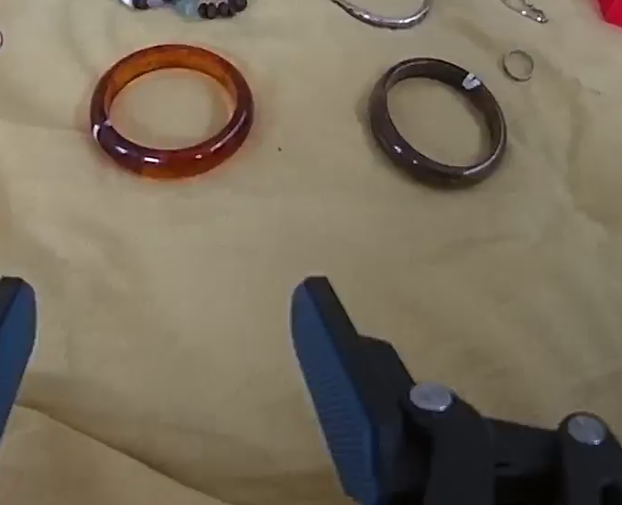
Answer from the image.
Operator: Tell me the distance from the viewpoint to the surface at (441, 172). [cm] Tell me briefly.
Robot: Looking through the camera, the surface at (441, 172) is about 25.6cm away.
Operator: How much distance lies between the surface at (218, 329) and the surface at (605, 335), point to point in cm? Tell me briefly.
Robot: The actual distance between the surface at (218, 329) and the surface at (605, 335) is close to 17.6cm.
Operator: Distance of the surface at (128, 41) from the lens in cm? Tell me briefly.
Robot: From where the picture was taken, the surface at (128, 41) is about 26.7cm away.
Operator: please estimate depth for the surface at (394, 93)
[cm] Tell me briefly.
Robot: Relative to the camera, the surface at (394, 93) sits at a depth of 28.1cm.
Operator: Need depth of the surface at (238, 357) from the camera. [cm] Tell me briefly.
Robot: Seen from the camera, the surface at (238, 357) lies at a depth of 20.3cm.
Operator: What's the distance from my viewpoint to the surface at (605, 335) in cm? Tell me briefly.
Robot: Seen from the camera, the surface at (605, 335) lies at a depth of 23.7cm.
